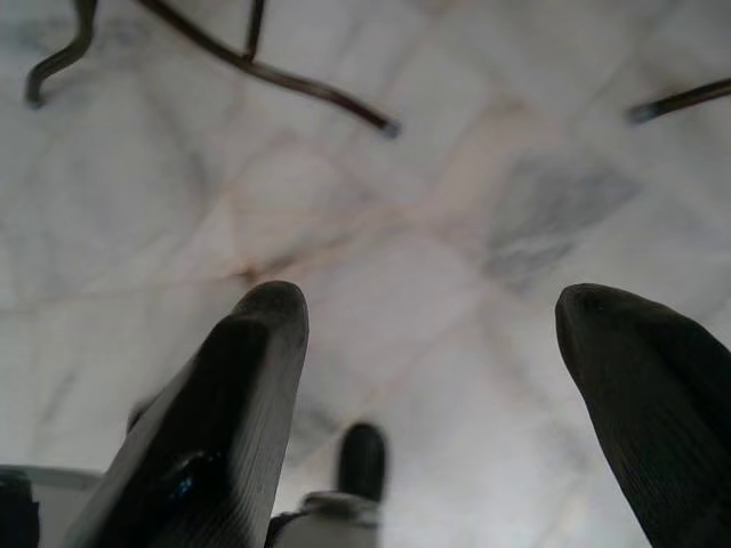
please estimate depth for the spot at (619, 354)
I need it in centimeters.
7.6 cm
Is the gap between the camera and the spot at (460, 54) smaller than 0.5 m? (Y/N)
N
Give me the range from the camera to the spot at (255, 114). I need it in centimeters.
78.2 cm
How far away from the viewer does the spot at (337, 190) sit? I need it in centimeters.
72.5 cm
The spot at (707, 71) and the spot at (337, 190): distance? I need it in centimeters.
66.9 cm
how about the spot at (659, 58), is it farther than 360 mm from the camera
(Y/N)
Y
